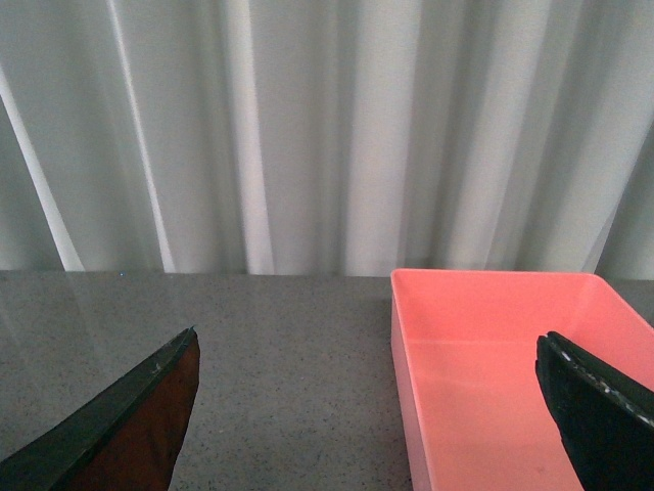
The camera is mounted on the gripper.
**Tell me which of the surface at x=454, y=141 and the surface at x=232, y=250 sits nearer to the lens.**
the surface at x=454, y=141

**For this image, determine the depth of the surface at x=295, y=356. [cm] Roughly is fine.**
around 50 cm

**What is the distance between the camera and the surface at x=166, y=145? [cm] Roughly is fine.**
around 56 cm

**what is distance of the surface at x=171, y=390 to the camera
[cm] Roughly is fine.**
around 9 cm

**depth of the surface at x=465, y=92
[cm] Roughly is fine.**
around 55 cm

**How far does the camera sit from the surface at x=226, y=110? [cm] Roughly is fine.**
around 58 cm

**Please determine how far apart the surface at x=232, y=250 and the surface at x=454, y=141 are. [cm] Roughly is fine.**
around 40 cm

